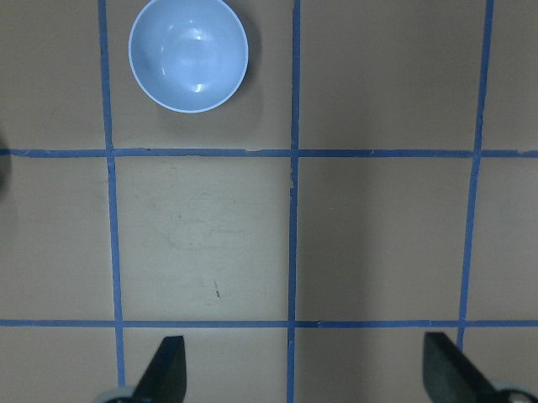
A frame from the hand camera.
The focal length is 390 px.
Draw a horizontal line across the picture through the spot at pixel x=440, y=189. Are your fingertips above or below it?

below

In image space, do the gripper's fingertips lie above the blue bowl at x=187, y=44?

no

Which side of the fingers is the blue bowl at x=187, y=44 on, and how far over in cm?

11.8 cm left

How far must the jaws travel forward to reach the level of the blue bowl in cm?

34.5 cm

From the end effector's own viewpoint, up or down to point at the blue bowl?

up

